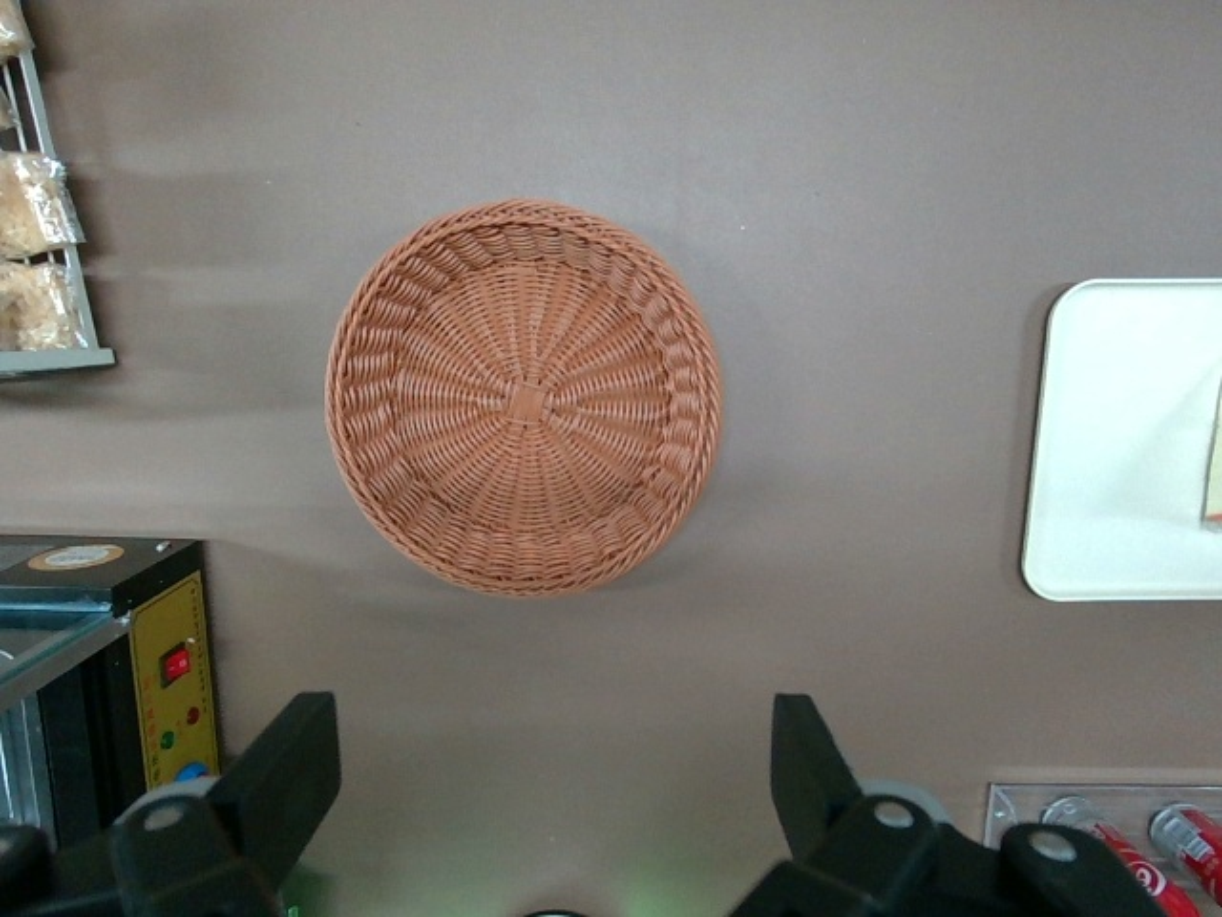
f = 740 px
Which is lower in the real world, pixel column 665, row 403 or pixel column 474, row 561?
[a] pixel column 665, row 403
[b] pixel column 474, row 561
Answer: [a] pixel column 665, row 403
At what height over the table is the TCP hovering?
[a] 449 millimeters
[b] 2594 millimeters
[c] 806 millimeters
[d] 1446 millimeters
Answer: [a] 449 millimeters
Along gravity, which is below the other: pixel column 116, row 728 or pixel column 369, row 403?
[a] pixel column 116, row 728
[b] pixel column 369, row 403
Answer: [b] pixel column 369, row 403
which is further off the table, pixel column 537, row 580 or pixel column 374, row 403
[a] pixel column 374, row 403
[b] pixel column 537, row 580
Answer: [b] pixel column 537, row 580
